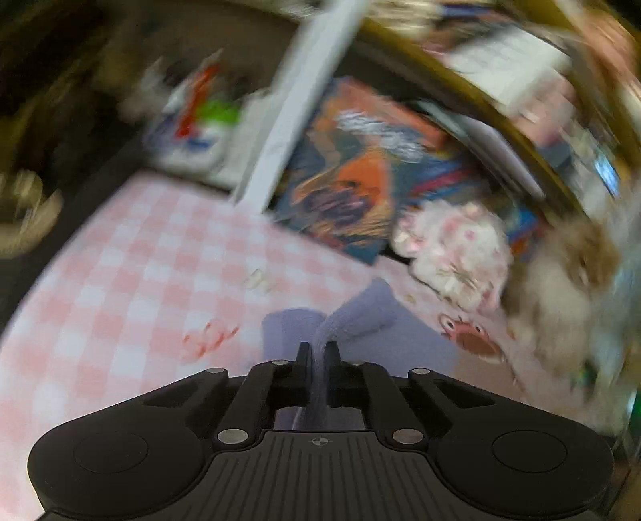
[request] How far is the point at (x=558, y=154) from where the picture was taken?
A) 13.7 centimeters B) 41.9 centimeters C) 24.0 centimeters D) 7.9 centimeters
[reply] B) 41.9 centimeters
[request] How far is the point at (x=403, y=299) from where the picture was taken?
A) 100.6 centimeters B) 63.4 centimeters C) 159.8 centimeters D) 39.9 centimeters
[reply] D) 39.9 centimeters
[request] How far is the point at (x=525, y=354) from where the picture was taken?
A) 46.1 centimeters B) 20.4 centimeters C) 69.2 centimeters D) 30.7 centimeters
[reply] A) 46.1 centimeters
[request] How far is the point at (x=289, y=80) from where the picture was taken?
A) 33.5 centimeters B) 18.9 centimeters C) 10.7 centimeters D) 59.4 centimeters
[reply] A) 33.5 centimeters
[request] How far is the point at (x=332, y=400) from where the picture was taken?
A) 9.7 centimeters B) 5.1 centimeters C) 2.7 centimeters
[reply] A) 9.7 centimeters
[request] How far is the point at (x=228, y=358) from where the picture was taken?
A) 21.9 centimeters B) 11.1 centimeters
[reply] A) 21.9 centimeters
[request] how far the point at (x=228, y=358) from the point at (x=403, y=299)
A) 56.2 centimeters B) 38.2 centimeters C) 25.9 centimeters D) 17.6 centimeters
[reply] C) 25.9 centimeters
